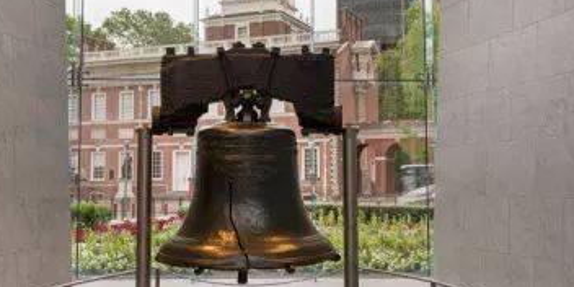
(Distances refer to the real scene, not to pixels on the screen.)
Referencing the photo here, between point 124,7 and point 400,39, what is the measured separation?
12.1 ft

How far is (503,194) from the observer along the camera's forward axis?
670 cm

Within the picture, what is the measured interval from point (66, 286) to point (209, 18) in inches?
254

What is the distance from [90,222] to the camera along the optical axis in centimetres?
934

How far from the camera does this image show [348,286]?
3930mm

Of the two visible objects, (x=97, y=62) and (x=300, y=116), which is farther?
(x=97, y=62)

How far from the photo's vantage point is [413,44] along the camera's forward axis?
899 cm

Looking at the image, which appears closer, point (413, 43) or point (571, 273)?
point (571, 273)

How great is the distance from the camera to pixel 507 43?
263 inches

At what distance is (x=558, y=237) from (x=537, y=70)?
59.0 inches

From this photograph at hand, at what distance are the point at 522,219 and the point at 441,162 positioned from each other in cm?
146

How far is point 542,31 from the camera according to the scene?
20.4ft

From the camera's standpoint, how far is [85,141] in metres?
8.87

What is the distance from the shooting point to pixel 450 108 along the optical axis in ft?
24.9

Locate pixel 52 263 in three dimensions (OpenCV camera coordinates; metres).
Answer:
(-2.45, 1.26, 7.23)

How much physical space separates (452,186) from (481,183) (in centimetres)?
50

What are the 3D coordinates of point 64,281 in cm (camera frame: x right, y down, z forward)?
(-235, 146, 730)

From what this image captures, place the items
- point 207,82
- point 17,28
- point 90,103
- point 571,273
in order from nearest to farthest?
point 207,82, point 571,273, point 17,28, point 90,103

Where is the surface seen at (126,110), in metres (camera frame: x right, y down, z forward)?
(-2.13, -0.44, 9.22)

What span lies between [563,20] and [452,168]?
212 cm

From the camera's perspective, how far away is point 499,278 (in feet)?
21.9

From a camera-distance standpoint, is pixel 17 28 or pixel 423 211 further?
pixel 423 211

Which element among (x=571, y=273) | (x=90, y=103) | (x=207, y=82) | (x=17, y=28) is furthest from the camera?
(x=90, y=103)
